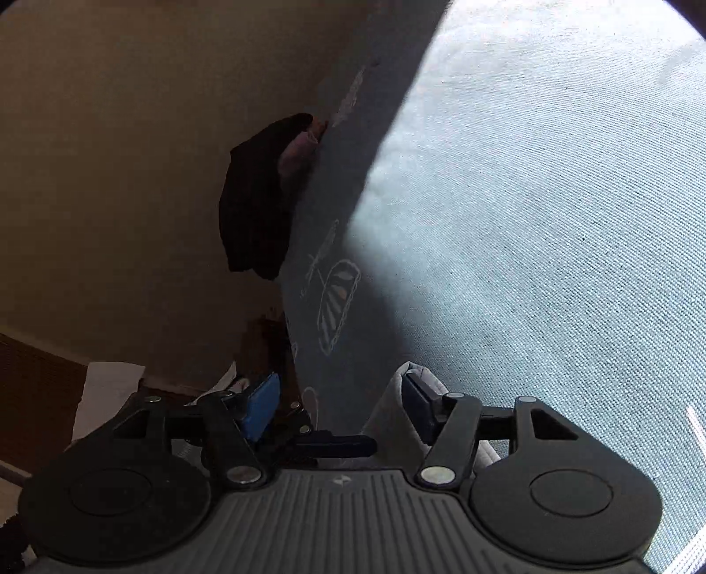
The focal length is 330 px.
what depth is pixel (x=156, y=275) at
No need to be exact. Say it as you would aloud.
one hundred thirty-seven centimetres
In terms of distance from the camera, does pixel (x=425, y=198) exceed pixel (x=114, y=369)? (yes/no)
no
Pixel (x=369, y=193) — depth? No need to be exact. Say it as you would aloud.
thirty-four centimetres
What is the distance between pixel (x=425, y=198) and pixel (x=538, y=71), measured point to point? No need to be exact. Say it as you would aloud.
fourteen centimetres
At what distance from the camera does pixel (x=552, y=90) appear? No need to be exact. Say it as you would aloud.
fifteen centimetres
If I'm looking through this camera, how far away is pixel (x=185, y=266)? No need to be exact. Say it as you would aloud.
one hundred thirty-nine centimetres
